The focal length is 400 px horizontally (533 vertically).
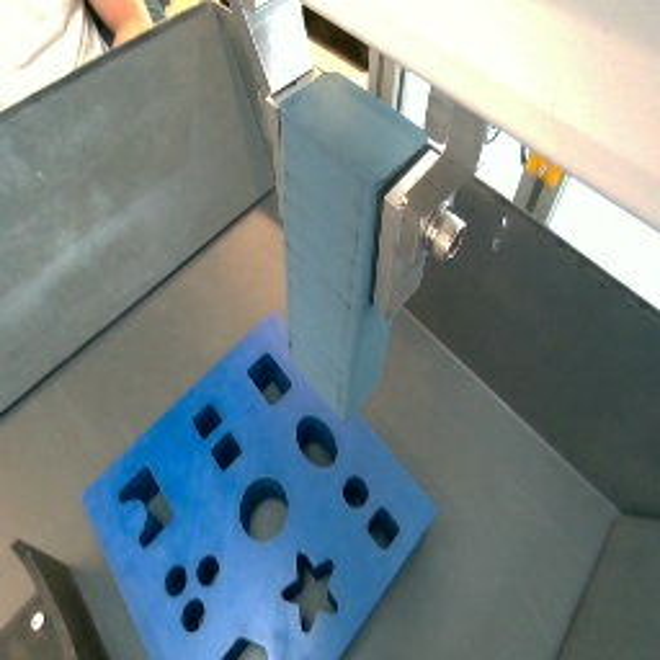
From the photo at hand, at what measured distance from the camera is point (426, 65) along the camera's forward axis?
84 millimetres

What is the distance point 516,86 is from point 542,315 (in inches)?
13.85

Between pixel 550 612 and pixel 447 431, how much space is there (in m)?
0.148

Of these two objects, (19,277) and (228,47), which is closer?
(19,277)

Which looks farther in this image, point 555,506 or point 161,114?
point 161,114

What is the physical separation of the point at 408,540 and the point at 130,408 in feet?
1.035

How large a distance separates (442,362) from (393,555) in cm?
19.4

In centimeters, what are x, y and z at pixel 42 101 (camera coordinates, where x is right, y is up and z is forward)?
(-32.3, 19.7, 45.9)

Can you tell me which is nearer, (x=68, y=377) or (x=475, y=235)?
(x=475, y=235)

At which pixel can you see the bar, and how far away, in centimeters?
(336,310), 14.4 centimeters

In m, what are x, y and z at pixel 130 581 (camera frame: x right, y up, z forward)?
(-0.157, -0.154, 0.324)

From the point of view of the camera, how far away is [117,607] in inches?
14.24

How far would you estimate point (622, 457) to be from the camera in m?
0.368

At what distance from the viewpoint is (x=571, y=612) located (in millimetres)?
355

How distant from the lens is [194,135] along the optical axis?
542mm

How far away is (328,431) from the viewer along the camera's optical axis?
39.1cm

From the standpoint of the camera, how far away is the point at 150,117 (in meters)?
0.516

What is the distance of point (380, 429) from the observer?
0.433 metres
